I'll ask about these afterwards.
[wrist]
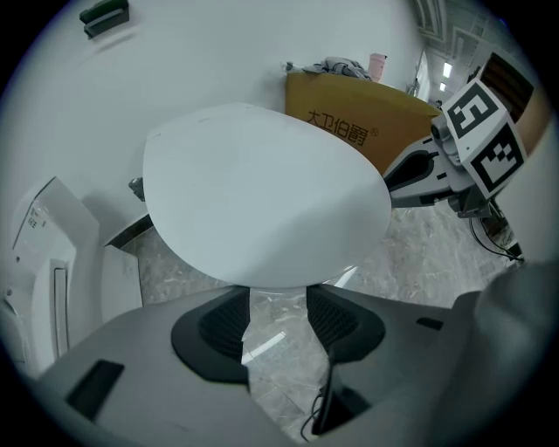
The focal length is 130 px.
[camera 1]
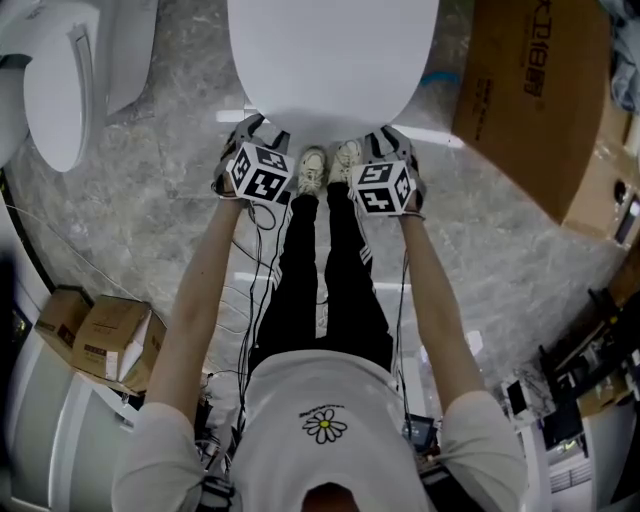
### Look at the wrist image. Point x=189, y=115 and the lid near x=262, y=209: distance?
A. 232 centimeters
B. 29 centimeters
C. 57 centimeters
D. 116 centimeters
C.

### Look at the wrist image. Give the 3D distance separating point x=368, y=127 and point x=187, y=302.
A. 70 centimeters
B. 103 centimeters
A.

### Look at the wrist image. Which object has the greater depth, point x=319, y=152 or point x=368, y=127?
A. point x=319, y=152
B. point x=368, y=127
B.

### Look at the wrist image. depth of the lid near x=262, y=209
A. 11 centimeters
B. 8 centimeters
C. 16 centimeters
A.

